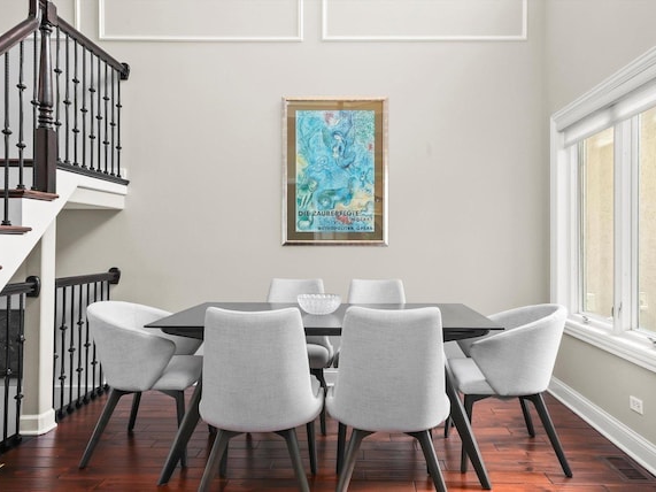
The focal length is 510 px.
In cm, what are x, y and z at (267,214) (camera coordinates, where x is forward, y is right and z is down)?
(433, -52, -27)

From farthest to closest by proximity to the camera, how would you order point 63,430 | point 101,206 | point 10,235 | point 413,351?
point 101,206 → point 63,430 → point 10,235 → point 413,351

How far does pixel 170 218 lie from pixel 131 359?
1973 millimetres

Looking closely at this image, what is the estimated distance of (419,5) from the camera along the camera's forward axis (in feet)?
14.1

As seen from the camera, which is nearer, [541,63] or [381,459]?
[381,459]

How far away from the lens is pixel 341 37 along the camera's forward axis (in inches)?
169

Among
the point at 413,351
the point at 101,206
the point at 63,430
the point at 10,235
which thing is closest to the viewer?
the point at 413,351

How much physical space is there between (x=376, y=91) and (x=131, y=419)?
10.2 ft

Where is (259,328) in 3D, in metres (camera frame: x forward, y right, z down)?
(2.04, -0.28, 0.33)

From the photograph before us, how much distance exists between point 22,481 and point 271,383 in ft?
4.94

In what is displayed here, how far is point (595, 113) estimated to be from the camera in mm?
3468

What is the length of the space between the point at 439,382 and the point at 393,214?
2344mm

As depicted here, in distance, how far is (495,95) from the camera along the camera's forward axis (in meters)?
4.29

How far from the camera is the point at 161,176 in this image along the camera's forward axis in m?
4.35

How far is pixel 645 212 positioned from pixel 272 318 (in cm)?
237

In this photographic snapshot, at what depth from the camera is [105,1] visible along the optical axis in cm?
436

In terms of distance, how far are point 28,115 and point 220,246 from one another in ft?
6.61

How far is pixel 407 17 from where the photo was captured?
4.30m

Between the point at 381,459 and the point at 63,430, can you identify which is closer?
the point at 381,459

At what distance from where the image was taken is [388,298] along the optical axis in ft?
12.2

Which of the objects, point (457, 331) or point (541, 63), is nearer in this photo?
point (457, 331)

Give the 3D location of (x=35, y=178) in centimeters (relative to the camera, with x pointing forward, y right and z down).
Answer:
(298, -170, -39)

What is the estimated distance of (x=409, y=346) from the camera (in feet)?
6.75
